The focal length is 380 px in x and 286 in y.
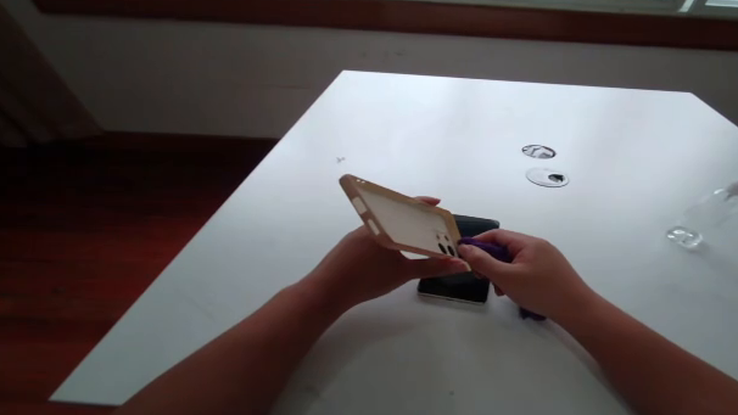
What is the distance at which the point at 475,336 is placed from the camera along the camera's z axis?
333 millimetres

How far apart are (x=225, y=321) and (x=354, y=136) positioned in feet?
1.546

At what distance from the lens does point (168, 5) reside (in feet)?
5.124

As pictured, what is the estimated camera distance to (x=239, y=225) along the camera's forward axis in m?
0.515

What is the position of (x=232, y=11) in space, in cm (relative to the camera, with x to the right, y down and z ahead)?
(-48.0, -94.0, 153.1)

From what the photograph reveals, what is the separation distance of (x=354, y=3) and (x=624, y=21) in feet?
3.345

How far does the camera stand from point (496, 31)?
1532 mm

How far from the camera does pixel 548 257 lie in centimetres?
30.8

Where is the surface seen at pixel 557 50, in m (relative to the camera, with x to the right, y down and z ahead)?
(0.837, -0.920, 1.624)

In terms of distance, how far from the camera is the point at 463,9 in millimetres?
1431

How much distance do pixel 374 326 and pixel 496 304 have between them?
127mm

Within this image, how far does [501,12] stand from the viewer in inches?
56.24

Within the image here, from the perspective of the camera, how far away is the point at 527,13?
143.0cm

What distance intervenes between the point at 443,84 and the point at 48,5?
153.0cm

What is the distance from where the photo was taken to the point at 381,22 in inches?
60.34

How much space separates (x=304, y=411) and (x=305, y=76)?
187.5 centimetres

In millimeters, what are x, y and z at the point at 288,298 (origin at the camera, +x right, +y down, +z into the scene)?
(-64, 100, 319)

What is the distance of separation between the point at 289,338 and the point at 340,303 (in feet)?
0.166
